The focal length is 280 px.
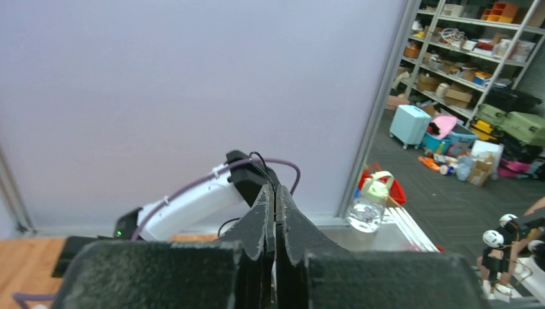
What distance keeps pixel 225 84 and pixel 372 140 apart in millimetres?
492

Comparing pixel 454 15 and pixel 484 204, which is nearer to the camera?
pixel 484 204

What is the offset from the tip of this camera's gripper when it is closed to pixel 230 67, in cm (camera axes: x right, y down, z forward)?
(-11.9, -24.6, 55.9)

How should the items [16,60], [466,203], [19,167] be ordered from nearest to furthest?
[16,60], [19,167], [466,203]

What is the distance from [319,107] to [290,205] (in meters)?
0.730

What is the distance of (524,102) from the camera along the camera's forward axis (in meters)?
3.229

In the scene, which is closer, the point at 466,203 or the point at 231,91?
the point at 231,91

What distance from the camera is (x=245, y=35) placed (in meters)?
0.675

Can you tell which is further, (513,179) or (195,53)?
(513,179)

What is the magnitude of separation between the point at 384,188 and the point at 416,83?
179.57 inches

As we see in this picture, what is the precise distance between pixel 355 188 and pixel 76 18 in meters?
0.909

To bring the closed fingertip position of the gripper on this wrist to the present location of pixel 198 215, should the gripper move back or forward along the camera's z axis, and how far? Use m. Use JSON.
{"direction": "forward", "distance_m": 0.321}

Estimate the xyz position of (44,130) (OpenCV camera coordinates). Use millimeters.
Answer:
(-599, -69, 705)

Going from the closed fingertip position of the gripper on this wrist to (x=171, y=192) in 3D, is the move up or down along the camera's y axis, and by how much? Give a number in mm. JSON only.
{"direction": "down", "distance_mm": 92}

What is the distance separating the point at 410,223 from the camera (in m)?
1.053

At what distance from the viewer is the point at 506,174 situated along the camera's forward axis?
10.438ft

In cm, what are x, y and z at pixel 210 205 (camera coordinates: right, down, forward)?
(-11.2, 8.1, 46.6)

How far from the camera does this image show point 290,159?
0.890 m

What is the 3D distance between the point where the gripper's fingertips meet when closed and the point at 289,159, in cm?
74.1

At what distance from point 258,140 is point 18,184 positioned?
68.1 centimetres

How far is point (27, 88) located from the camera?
648 mm

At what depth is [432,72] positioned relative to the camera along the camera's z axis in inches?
183.09

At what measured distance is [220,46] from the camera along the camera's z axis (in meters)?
0.677

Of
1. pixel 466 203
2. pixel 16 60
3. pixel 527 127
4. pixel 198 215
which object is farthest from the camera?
pixel 527 127

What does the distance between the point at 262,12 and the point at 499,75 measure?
412.8 cm

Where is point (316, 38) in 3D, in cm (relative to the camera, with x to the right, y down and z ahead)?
(10.0, -30.4, 71.1)

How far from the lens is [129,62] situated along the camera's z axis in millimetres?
660
